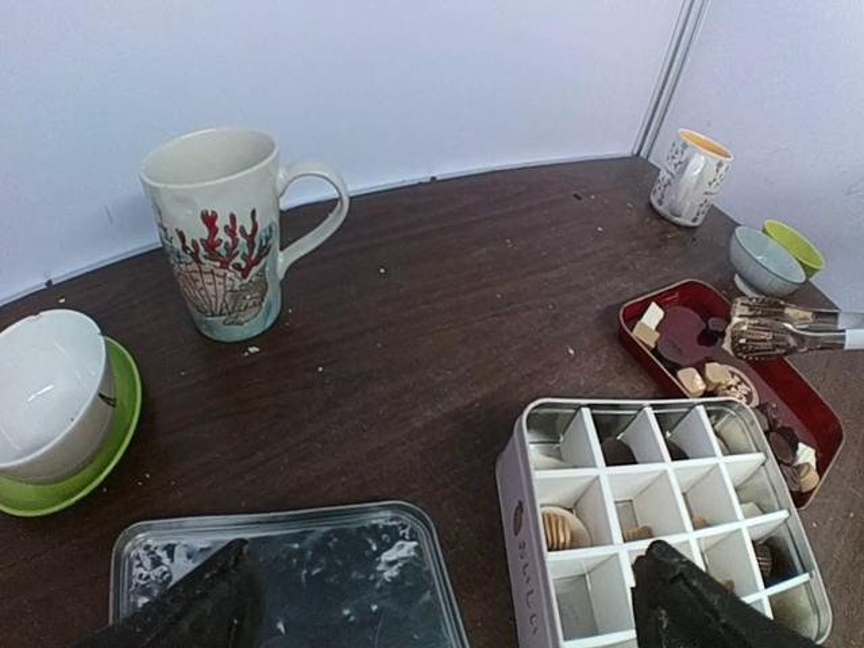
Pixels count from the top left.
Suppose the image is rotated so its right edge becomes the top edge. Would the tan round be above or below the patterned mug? above
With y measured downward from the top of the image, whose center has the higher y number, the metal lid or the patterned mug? the metal lid
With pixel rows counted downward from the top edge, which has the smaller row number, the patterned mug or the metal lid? the patterned mug
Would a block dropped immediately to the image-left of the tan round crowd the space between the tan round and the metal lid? yes
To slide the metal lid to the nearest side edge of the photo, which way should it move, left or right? left
